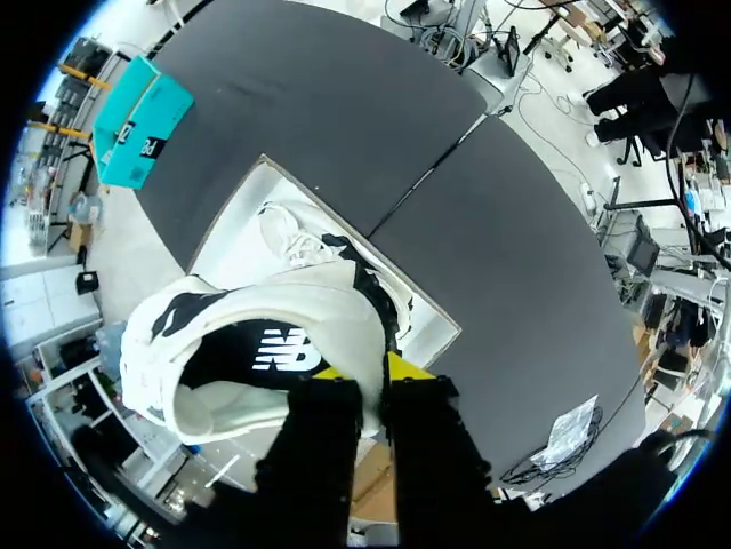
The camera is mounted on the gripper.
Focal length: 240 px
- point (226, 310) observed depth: 10.1 centimetres.
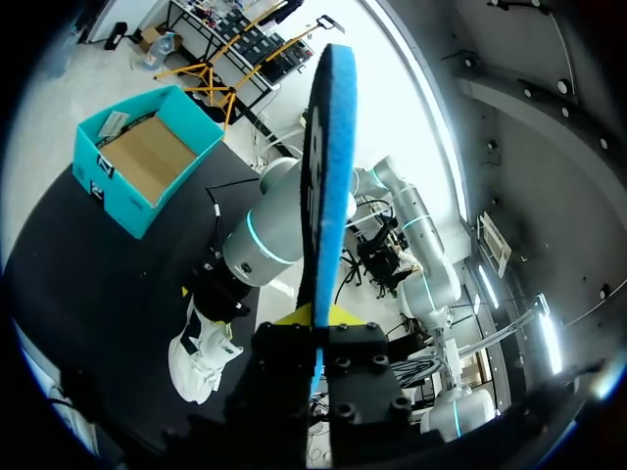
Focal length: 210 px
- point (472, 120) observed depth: 232.4 centimetres.
